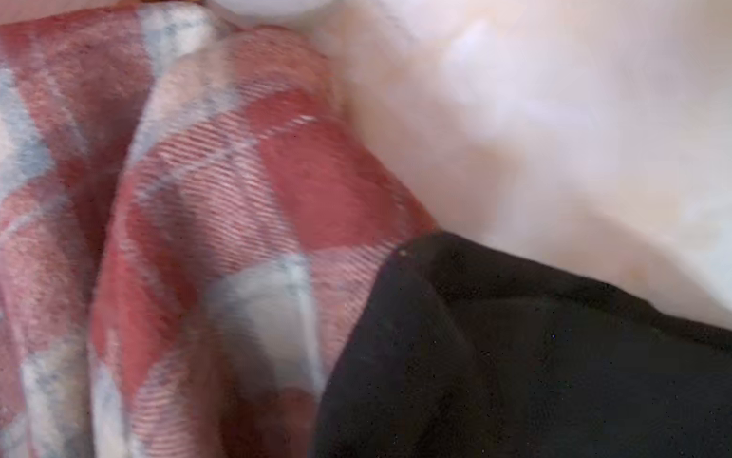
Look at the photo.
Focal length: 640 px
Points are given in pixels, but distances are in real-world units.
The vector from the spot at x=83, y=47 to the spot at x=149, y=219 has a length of 7.6 cm.
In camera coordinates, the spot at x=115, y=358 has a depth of 19.8 cm.
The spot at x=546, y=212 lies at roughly 20.4 cm from the camera.
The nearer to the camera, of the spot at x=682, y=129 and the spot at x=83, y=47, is the spot at x=682, y=129.
